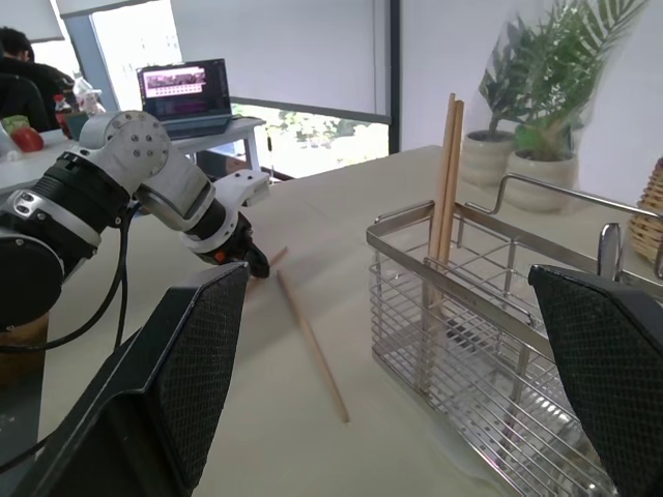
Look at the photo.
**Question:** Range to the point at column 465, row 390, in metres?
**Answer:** The camera is 0.30 m from the point at column 465, row 390.

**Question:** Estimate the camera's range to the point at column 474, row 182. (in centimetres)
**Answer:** The camera is 71 cm from the point at column 474, row 182.

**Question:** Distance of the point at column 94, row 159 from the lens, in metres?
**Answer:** Somewhere near 0.31 m.

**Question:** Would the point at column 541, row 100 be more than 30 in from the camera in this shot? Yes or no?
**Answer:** no

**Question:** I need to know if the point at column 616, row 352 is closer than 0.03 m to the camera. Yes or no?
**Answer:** no

